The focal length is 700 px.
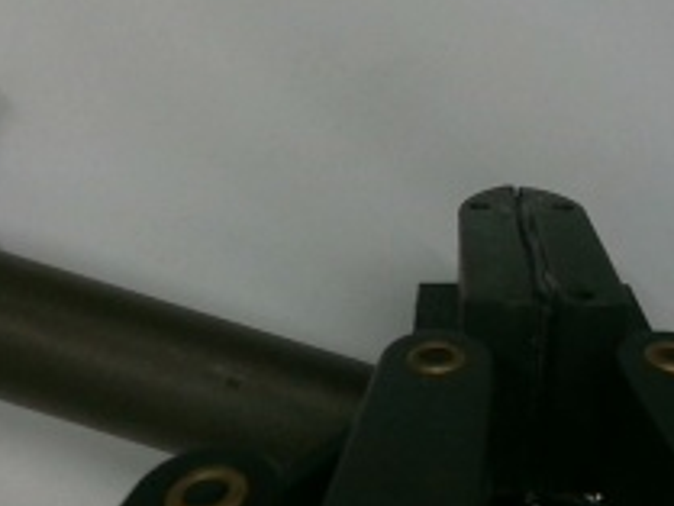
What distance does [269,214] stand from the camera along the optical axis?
0.122m

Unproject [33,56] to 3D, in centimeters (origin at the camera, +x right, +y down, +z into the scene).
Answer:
(-5.3, -3.5, 13.3)

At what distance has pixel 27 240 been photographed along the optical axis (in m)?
0.120

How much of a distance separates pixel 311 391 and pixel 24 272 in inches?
1.50

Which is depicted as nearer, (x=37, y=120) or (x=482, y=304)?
(x=482, y=304)

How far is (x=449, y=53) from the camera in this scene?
13.5cm

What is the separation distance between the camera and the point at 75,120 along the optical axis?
129mm

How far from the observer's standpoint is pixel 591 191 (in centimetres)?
12.4

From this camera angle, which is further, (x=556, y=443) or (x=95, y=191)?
(x=95, y=191)

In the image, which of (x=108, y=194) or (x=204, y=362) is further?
(x=108, y=194)

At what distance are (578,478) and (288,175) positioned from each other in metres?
0.072

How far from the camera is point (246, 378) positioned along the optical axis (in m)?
0.086

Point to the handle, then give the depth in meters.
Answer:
[17,317], 0.089 meters

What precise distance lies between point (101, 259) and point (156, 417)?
0.133 feet

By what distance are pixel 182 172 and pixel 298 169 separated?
0.019 metres

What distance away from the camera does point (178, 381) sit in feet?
0.283

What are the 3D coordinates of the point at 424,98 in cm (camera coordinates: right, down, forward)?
(1.7, -2.9, 13.1)

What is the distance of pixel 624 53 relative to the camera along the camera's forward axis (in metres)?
0.136
